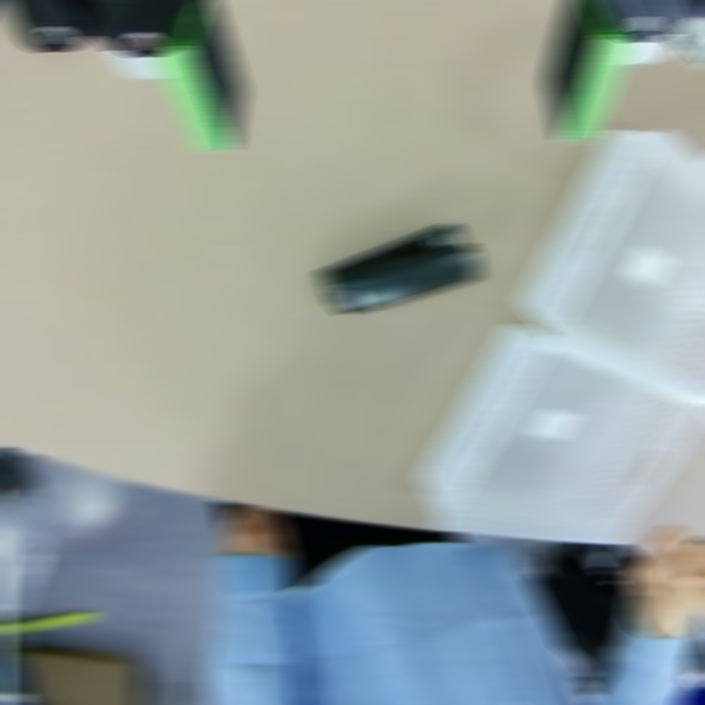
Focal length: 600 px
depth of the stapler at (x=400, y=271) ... 46.3 cm
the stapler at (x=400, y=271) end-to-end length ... 11.6 cm
